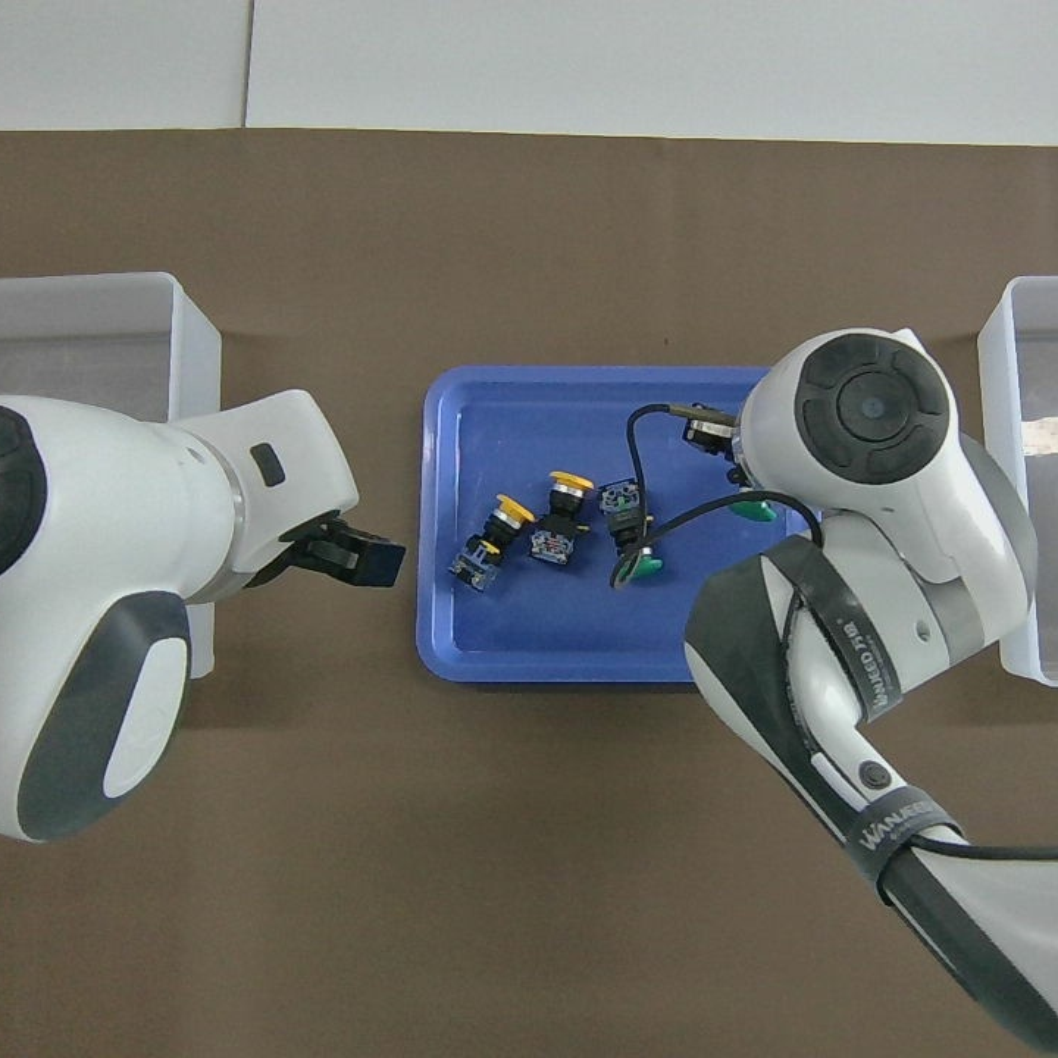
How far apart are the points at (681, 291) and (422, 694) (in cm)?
42.3
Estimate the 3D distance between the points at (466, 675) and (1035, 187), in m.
0.675
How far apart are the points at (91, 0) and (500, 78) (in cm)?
39.4
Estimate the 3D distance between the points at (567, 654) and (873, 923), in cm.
34.1
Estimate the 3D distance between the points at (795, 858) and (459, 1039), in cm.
31.2
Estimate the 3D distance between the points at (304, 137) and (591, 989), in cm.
79.2
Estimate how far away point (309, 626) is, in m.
0.861
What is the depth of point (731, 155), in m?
0.929
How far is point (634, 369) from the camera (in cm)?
88.6
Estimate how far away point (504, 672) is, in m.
0.838
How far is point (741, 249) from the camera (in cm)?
92.2
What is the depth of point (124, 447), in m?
0.395
